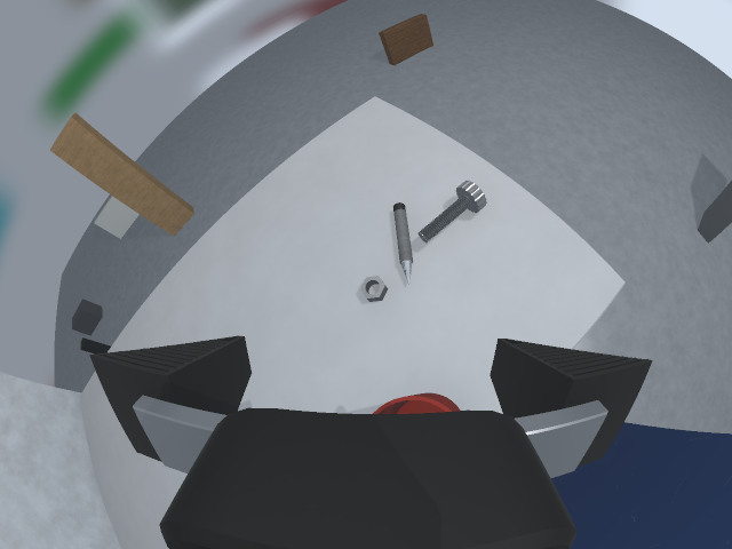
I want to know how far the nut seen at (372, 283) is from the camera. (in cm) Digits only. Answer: 33.5
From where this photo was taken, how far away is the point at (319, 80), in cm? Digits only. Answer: 204.0
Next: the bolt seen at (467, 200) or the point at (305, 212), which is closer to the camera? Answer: bolt seen at (467, 200)
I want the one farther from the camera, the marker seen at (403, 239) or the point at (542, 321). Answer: marker seen at (403, 239)
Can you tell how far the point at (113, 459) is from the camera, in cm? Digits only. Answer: 37.9
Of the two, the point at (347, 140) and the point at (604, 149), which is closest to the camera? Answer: point at (347, 140)
